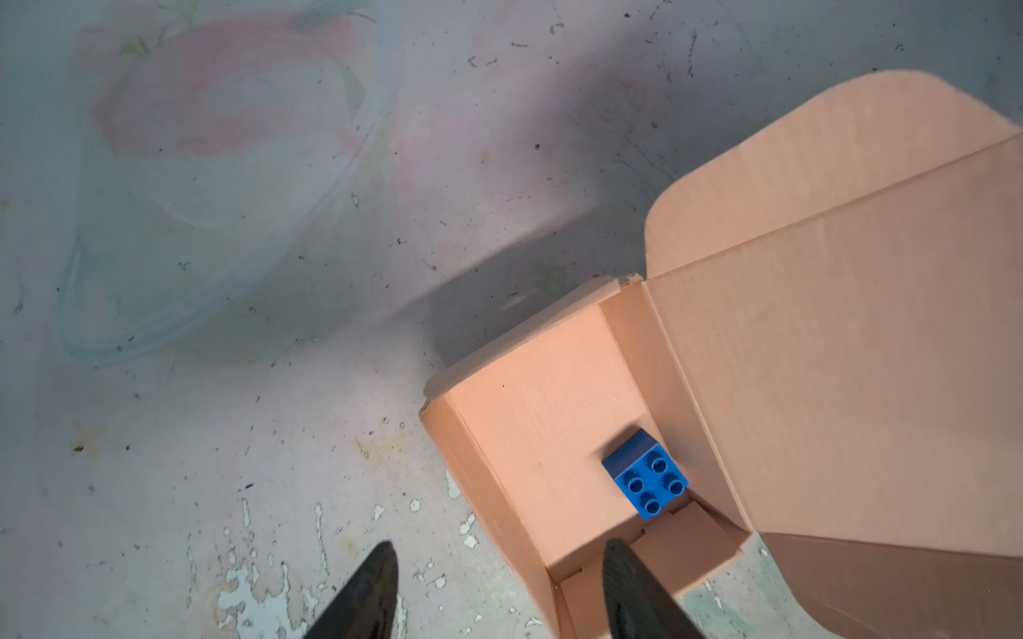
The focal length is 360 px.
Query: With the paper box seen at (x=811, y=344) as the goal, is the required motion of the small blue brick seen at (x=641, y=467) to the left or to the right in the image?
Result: right
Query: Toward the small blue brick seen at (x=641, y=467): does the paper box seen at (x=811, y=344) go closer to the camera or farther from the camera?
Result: farther
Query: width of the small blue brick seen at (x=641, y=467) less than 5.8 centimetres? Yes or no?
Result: Yes.
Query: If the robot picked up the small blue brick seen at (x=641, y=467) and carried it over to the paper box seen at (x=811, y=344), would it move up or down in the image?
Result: up
